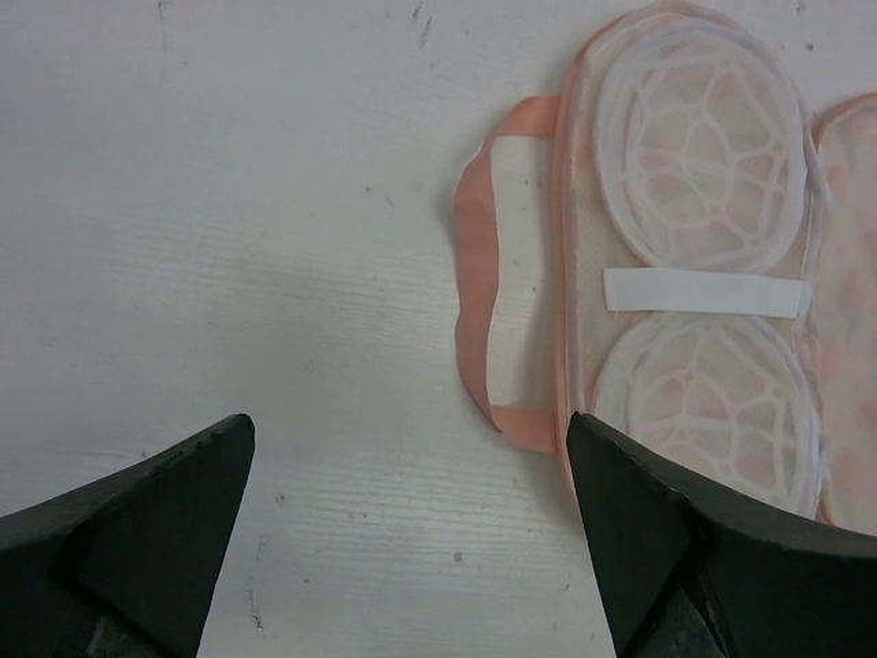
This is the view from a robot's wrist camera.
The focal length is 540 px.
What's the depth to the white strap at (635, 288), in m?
0.290 m
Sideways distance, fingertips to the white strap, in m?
Right 0.111 m
